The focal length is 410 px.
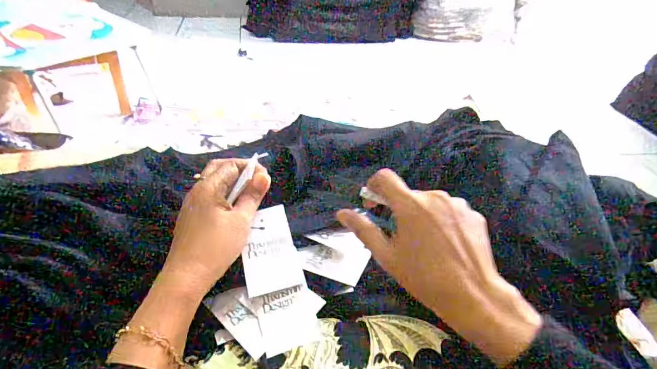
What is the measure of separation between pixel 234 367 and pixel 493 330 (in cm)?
19.6

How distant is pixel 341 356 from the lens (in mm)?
338

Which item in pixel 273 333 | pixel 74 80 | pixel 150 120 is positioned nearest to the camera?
pixel 273 333

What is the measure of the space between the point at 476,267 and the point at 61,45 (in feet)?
4.03

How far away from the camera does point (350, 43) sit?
2140mm

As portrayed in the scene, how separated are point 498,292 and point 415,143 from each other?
23.3cm

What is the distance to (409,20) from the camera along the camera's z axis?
205.6 centimetres

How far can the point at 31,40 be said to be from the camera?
1.08 metres

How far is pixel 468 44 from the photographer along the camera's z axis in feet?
6.68

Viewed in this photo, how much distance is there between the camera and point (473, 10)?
1988 millimetres

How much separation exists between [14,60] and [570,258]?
1224mm

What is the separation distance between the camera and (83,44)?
1133 mm

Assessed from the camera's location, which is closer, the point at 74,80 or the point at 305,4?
the point at 74,80

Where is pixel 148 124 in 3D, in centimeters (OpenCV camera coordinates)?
(-54.9, -18.4, 125.5)

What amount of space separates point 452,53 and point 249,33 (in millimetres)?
1019

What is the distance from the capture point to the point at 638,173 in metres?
1.45

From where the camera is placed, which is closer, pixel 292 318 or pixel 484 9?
pixel 292 318

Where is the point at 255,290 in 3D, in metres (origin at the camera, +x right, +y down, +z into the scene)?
(-0.059, 0.086, 0.334)

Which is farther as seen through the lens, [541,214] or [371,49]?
[371,49]

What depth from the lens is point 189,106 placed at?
1335mm

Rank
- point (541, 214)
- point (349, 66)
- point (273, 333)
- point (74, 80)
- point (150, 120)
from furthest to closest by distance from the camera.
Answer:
point (349, 66) > point (74, 80) > point (150, 120) > point (541, 214) > point (273, 333)

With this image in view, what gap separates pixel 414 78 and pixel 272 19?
76.4 centimetres

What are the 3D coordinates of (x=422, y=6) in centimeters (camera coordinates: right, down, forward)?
(46.0, -87.0, 200.8)
